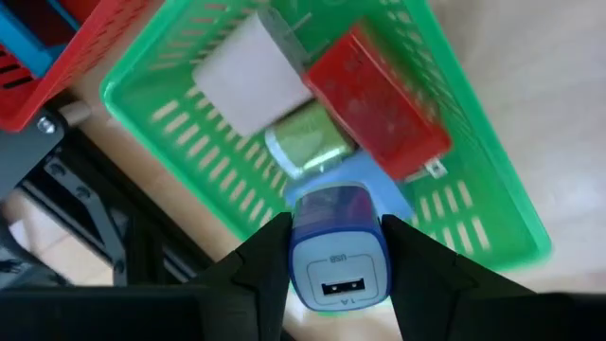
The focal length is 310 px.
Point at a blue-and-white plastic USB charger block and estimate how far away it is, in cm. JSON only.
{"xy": [339, 269], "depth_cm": 8.3}
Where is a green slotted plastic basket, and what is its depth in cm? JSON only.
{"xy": [474, 209], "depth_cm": 13.5}
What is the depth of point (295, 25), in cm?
13.9
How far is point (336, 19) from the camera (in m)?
0.14
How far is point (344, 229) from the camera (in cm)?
8.0
